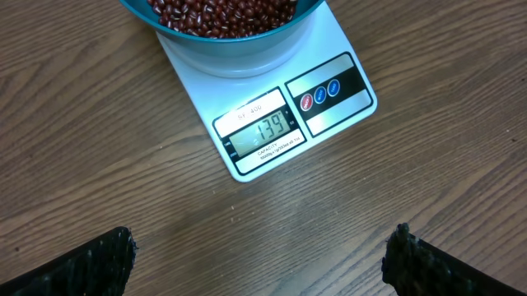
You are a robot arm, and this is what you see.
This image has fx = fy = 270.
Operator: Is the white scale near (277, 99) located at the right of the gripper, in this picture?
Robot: yes
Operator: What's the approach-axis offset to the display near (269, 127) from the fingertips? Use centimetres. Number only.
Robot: 15.1
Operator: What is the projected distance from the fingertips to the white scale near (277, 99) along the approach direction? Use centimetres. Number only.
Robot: 16.2
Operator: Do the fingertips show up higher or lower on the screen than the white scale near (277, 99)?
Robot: lower
